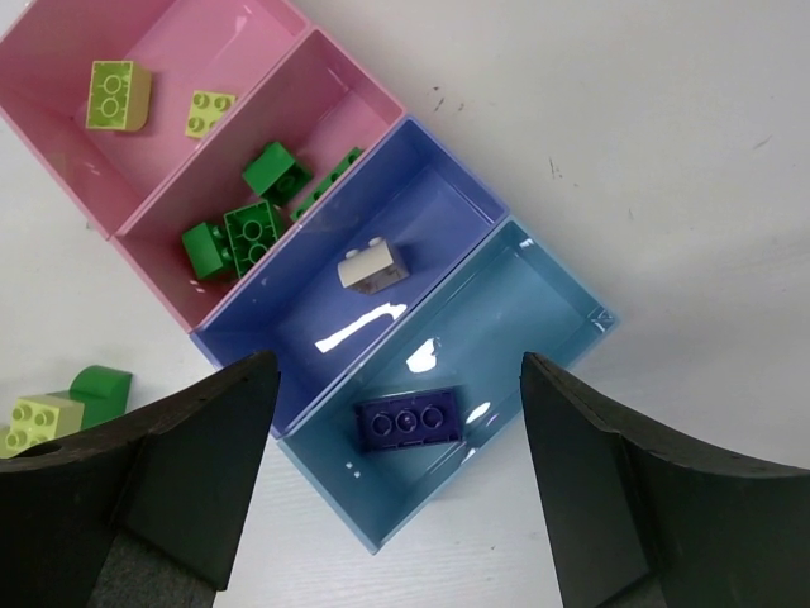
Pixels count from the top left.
> After spinning the image a half circle, would the dark green lego at (x=274, y=176) lie right or left of centre?
Right.
> If the arm jogs its gripper a bit to the left in the camera image, does that move it away from or toward the dark green lego at (x=274, y=176)?
Toward.
> In an upside-down mirrored copy of this picture, flipped only top to bottom, which half holds the part of the pink tray at (x=209, y=44): left or right?
Left.
